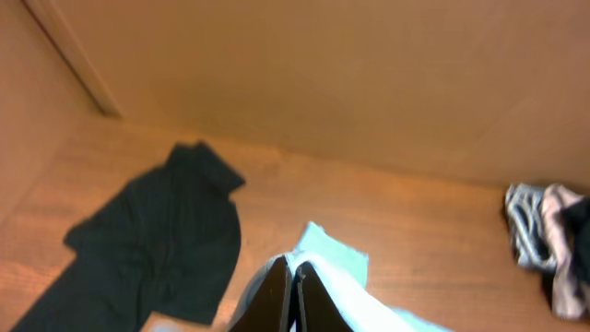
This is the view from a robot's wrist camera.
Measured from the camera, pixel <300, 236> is 641 mm away.
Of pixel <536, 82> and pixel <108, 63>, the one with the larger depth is pixel <108, 63>.
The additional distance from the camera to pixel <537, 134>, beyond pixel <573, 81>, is 115 mm.
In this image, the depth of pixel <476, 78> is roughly 495 mm.
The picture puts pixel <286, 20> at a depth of 451 mm.
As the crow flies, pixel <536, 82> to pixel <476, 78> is 94 mm.
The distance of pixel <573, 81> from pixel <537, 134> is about 140 mm.
